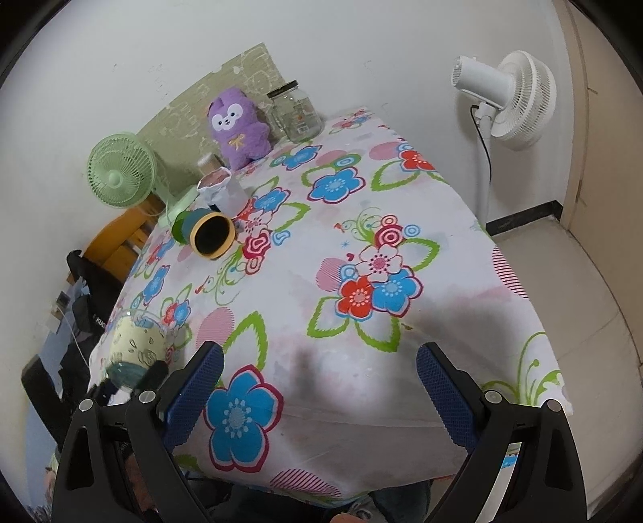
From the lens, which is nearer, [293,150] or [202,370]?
[202,370]

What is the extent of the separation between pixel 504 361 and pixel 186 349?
298 millimetres

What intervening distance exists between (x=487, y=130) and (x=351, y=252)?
1.860ft

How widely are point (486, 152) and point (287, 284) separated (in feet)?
2.072

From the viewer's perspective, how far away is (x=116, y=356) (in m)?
0.171

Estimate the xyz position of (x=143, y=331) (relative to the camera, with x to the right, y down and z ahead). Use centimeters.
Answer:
(-17.9, 5.7, 20.2)

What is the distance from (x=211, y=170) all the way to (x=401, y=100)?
57.8 centimetres

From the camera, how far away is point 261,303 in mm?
237

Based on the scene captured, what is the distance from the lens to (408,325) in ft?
0.528

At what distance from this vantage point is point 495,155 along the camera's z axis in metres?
0.638

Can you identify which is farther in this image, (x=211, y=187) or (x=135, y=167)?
(x=135, y=167)

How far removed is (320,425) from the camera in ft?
0.467

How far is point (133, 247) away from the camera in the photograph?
0.834m

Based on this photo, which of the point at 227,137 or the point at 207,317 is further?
the point at 227,137

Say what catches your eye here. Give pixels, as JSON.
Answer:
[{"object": "white floor fan", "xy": [508, 101]}]

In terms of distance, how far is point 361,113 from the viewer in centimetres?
49.0

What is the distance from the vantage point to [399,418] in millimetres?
125

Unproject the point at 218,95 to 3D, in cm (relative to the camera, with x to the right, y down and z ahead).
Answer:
(-27.2, -48.5, 49.5)
